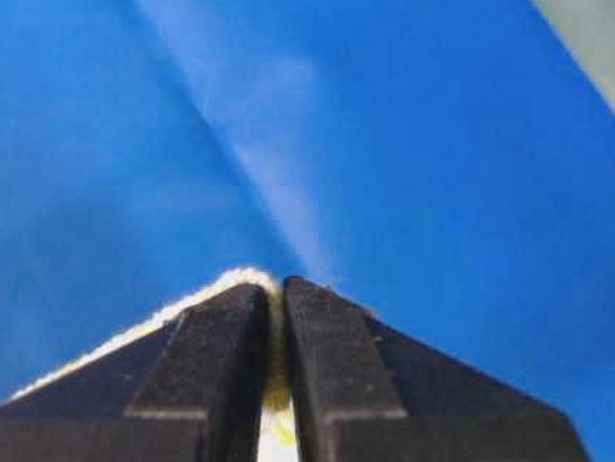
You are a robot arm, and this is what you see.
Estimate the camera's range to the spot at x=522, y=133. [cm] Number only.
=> 32.8
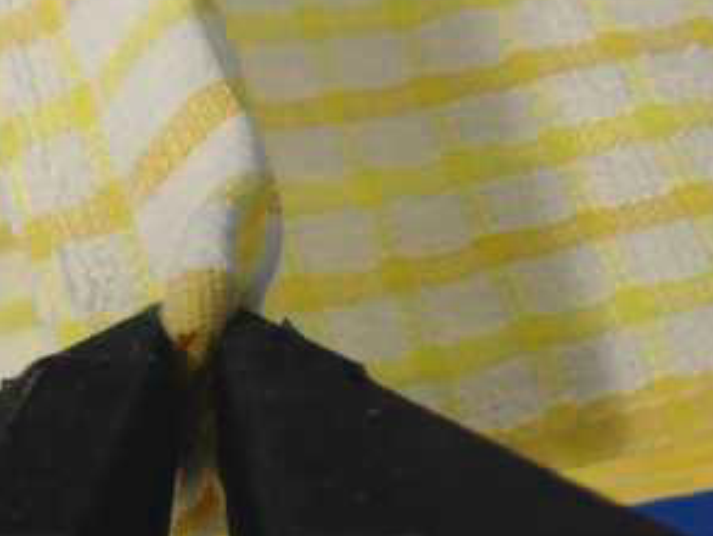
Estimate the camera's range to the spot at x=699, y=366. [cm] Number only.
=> 23.4
